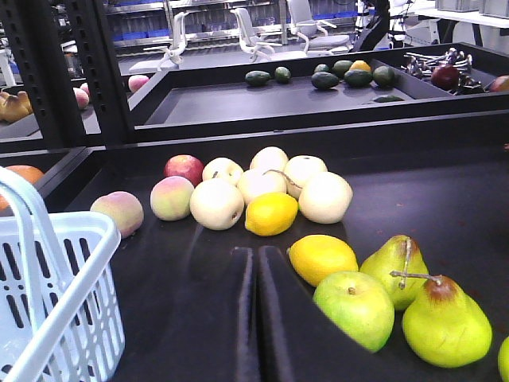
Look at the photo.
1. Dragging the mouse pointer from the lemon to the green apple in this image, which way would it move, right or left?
right
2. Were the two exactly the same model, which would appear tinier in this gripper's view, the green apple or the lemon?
the lemon
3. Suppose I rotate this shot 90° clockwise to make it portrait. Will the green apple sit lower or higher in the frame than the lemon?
lower
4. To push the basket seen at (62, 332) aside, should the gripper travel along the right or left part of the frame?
left
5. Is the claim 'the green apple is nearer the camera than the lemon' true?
yes
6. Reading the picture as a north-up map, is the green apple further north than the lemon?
no
